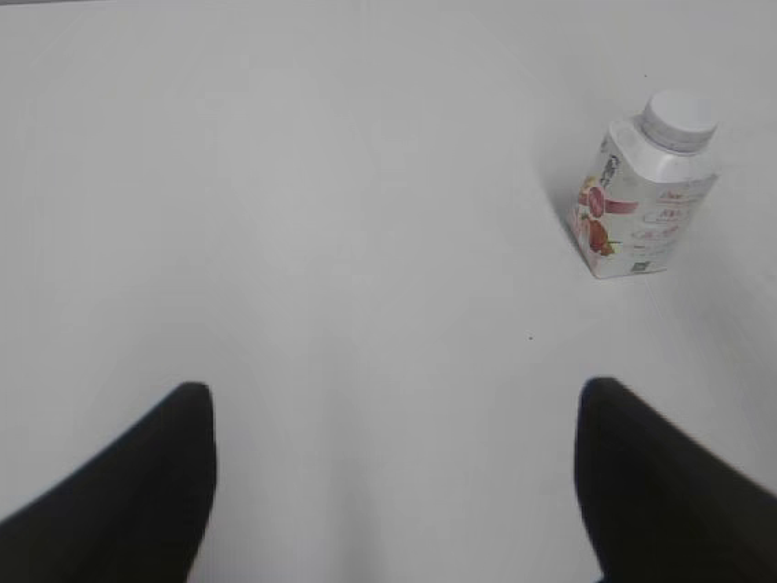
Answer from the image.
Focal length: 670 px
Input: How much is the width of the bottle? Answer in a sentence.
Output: From the image, the width of the bottle is estimated at 4.4 cm.
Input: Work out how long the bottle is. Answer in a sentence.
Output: The actual length of the bottle is close to 9.0 cm.
